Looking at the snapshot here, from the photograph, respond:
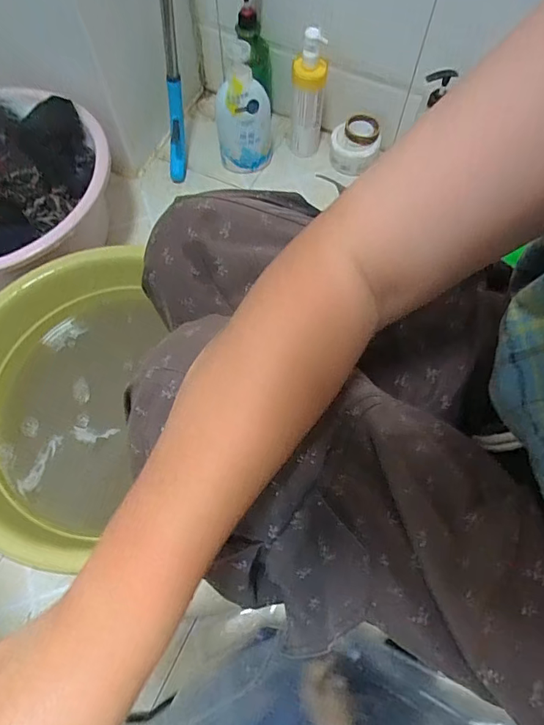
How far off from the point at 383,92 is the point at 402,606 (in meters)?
1.066

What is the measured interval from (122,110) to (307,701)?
95.5 centimetres

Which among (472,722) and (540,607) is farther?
(472,722)

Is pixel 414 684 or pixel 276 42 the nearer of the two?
pixel 414 684

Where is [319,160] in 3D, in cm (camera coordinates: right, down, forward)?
(11.2, -47.1, 107.1)

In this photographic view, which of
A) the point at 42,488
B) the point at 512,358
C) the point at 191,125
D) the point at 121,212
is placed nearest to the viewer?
the point at 512,358

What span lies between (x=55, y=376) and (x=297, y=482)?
1.836 ft

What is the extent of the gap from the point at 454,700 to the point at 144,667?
343 mm

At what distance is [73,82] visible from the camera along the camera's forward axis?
83.1 centimetres

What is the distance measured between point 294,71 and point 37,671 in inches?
40.57

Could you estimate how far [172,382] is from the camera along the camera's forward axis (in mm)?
281

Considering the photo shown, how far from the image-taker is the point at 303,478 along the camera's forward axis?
27.7 centimetres

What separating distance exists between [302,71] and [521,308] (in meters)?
0.860

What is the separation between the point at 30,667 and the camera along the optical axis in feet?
0.638

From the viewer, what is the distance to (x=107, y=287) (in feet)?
2.392

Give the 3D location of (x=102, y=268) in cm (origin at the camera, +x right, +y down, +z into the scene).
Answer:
(-26.5, -14.7, 71.7)

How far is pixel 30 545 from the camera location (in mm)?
549

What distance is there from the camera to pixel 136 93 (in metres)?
0.860

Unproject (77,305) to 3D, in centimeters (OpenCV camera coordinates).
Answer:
(-30.5, -8.9, 71.9)

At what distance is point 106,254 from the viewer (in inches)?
28.11

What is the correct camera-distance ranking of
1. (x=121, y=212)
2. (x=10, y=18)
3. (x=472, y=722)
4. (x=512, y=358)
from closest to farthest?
1. (x=512, y=358)
2. (x=472, y=722)
3. (x=10, y=18)
4. (x=121, y=212)

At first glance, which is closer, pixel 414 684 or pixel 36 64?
pixel 414 684

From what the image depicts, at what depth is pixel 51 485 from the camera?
663 millimetres
